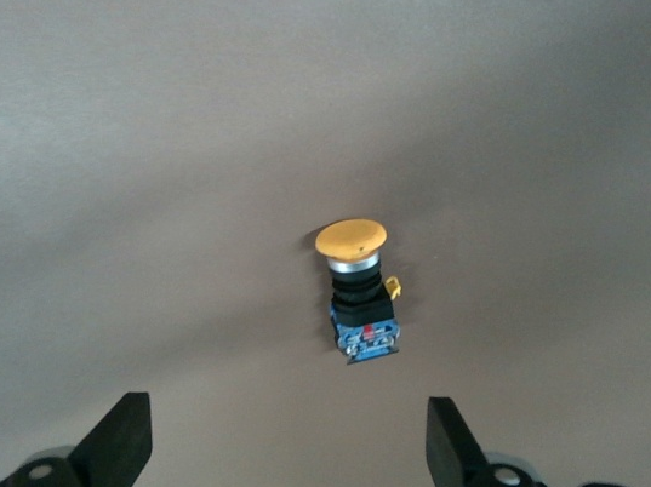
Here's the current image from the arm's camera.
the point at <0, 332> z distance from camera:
0.268 m.
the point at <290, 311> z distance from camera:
0.291 m.
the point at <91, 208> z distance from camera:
0.251 m.
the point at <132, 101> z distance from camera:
0.236 m.
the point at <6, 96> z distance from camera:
0.226 m.
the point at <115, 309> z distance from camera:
0.273 m.
